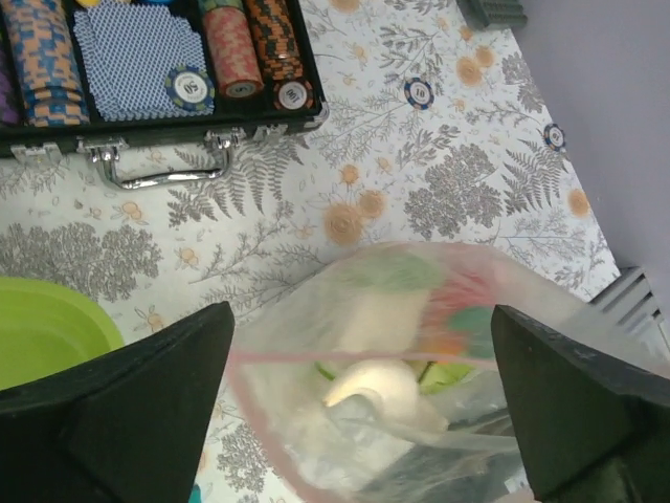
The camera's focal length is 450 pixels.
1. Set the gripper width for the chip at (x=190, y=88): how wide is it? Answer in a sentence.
From the image, the width of the chip at (x=190, y=88) is estimated at 4.0 centimeters.
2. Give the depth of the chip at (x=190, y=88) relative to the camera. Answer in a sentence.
The distance between the camera and the chip at (x=190, y=88) comes out to 38.4 centimeters.
